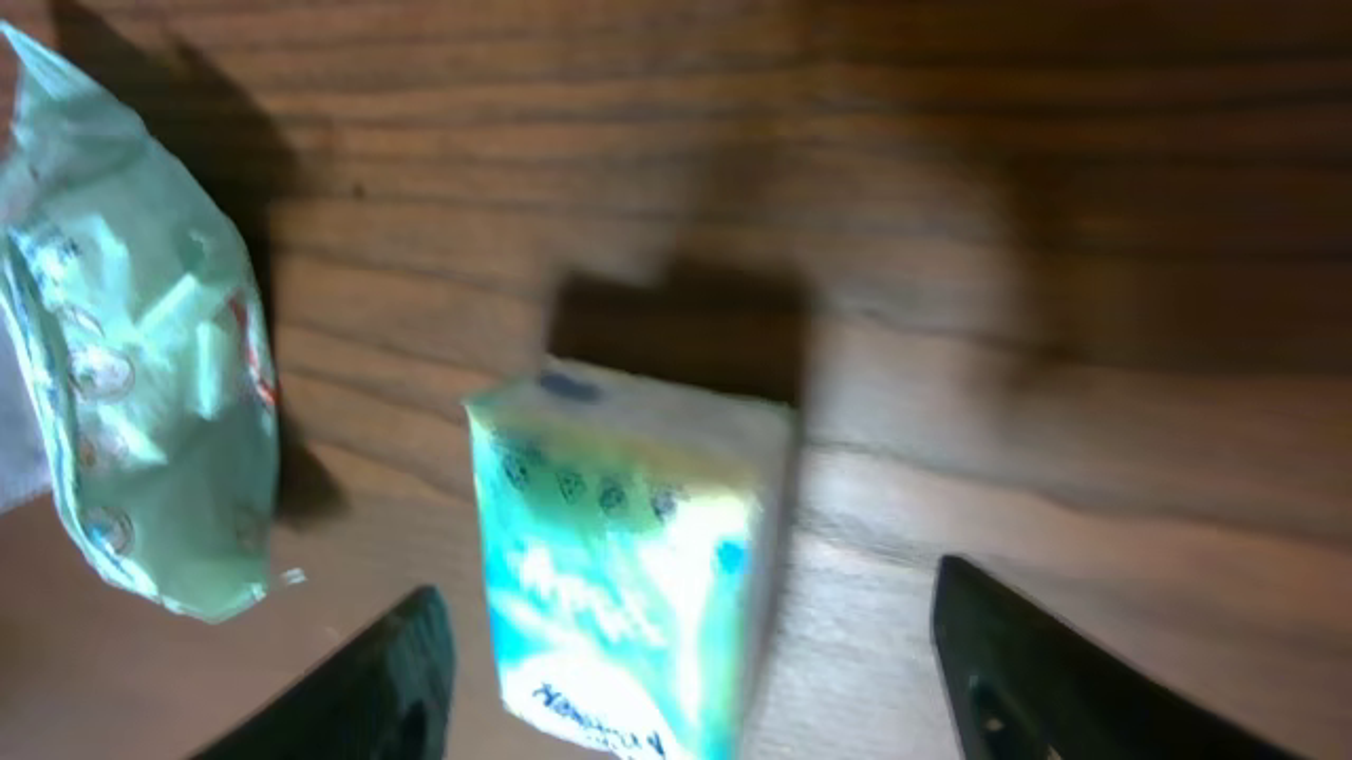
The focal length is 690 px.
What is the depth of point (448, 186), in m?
0.128
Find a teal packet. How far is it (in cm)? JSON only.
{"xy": [129, 292], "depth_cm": 11.9}
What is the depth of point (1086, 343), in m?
0.103
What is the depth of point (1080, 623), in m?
0.122
